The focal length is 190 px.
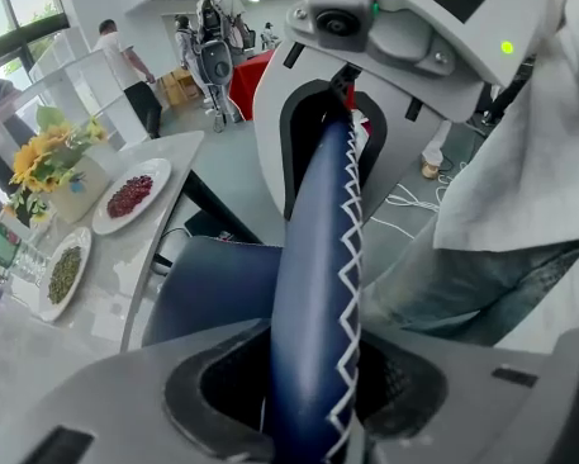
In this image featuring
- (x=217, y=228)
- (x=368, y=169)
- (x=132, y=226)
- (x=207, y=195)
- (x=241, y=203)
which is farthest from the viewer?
(x=241, y=203)

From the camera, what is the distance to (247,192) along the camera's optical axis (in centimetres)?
134.9

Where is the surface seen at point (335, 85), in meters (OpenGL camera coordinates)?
(0.024, 0.080, -0.086)

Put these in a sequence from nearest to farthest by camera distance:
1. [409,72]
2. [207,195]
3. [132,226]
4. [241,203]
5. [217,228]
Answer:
[409,72], [132,226], [207,195], [217,228], [241,203]

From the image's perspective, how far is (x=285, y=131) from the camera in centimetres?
10.3

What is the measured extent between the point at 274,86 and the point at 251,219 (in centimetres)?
114.5

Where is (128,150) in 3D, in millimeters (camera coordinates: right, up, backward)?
(-421, 206, -392)

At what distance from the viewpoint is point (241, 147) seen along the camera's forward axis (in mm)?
1700

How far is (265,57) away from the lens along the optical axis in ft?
2.608

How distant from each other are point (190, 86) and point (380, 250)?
15.454 feet

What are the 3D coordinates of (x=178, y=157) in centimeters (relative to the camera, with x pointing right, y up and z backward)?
(-19.6, 12.7, -29.6)

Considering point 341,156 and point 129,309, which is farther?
point 129,309

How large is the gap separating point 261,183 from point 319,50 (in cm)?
134.4

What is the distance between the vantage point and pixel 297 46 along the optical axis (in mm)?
75

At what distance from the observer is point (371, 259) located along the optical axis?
94.6 cm

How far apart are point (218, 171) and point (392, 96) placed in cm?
169.0

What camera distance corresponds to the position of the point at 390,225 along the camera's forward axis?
1020 mm

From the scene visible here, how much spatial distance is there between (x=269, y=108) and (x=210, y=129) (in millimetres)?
2522

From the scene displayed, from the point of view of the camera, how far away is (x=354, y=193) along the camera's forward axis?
0.098m

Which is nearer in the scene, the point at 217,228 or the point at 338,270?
the point at 338,270

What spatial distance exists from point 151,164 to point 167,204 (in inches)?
5.05

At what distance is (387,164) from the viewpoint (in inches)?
3.67

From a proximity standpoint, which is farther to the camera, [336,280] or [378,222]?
[378,222]
